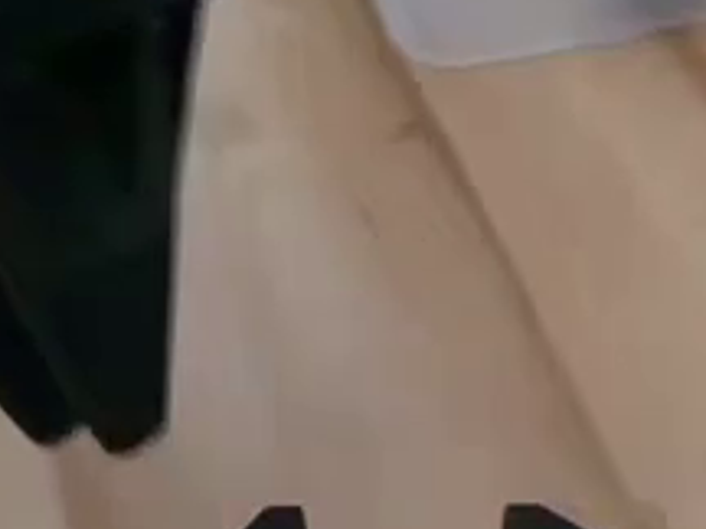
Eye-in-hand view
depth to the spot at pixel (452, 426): 276 millimetres
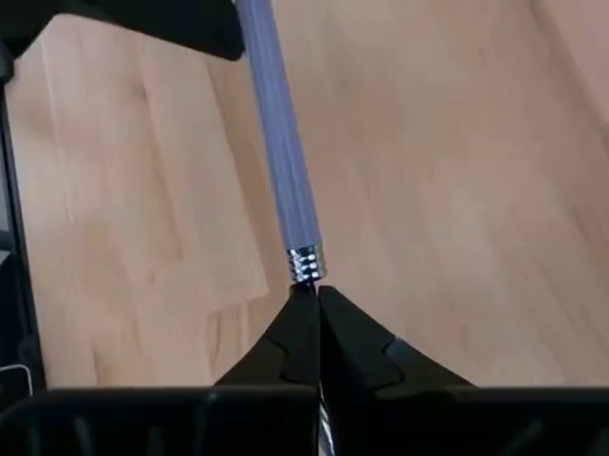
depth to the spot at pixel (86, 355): 252 millimetres
